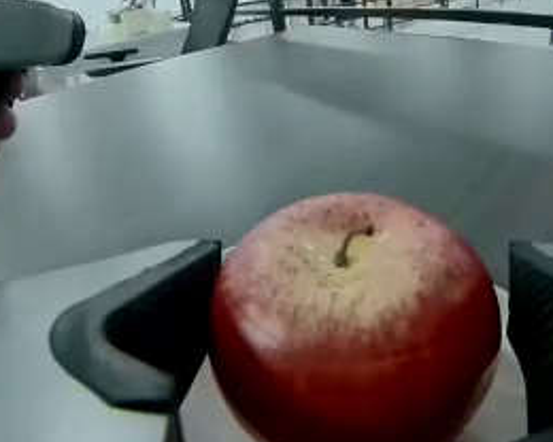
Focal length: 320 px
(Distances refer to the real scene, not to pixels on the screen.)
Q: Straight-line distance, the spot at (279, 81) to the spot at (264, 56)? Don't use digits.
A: Twenty centimetres.
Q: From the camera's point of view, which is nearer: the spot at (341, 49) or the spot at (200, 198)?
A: The spot at (200, 198).
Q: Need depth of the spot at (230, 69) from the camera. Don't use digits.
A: Fifty-six centimetres.
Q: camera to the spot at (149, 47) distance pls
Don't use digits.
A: One hundred forty-four centimetres.
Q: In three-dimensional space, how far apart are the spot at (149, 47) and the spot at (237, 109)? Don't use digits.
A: One hundred thirty-eight centimetres.
